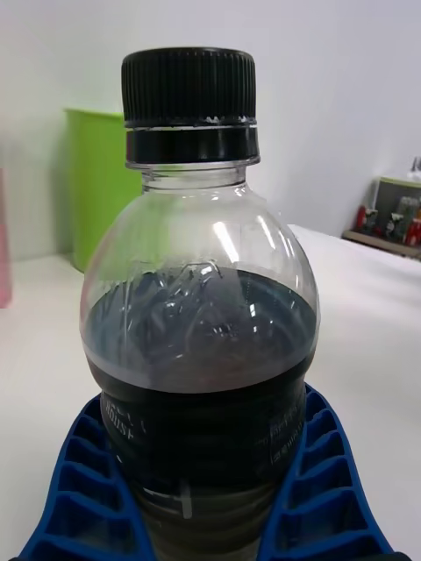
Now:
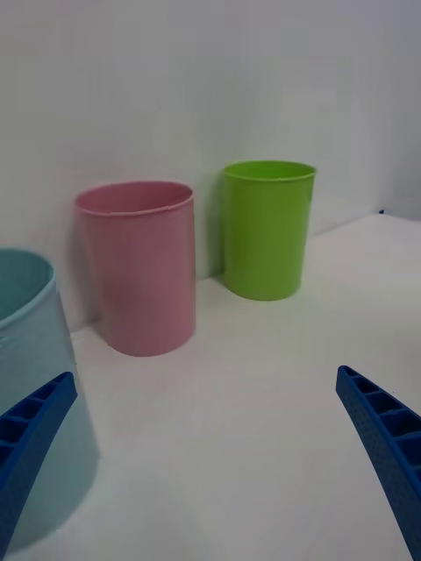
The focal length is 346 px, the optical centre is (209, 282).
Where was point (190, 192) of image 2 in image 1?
out of view
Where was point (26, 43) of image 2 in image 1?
out of view
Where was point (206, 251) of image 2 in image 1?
[52, 218]
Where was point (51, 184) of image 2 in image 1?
out of view
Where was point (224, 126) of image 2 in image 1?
[77, 58]
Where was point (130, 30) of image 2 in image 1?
out of view
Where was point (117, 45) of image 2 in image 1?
out of view
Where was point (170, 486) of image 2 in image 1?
out of view
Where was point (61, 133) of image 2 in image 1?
out of view
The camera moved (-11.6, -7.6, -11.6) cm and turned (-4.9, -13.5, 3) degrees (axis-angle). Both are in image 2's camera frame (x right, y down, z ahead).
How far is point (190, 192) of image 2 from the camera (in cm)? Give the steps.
In image 1: out of view, so can't triangulate
Depth by eye ≈ 48.7 cm
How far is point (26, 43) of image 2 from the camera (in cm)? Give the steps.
In image 1: out of view, so can't triangulate
Depth by eye ≈ 39.8 cm
